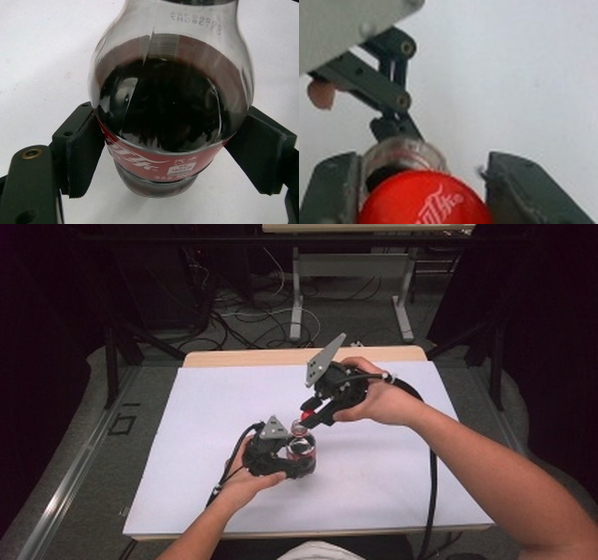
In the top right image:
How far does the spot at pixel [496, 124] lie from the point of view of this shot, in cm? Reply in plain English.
The spot at pixel [496, 124] appears at a camera distance of 35.9 cm.

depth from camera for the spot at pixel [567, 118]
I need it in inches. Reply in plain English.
Seen from the camera, the spot at pixel [567, 118] lies at a depth of 14.6 in.

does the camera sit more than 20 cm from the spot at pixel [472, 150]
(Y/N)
Y

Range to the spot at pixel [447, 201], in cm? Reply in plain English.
Seen from the camera, the spot at pixel [447, 201] lies at a depth of 9.3 cm.

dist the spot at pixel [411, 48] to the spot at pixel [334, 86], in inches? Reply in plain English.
In the real scene, the spot at pixel [411, 48] and the spot at pixel [334, 86] are separated by 1.5 in, point to point.

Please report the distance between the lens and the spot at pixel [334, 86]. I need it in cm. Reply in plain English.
The spot at pixel [334, 86] has a depth from the camera of 20.6 cm.

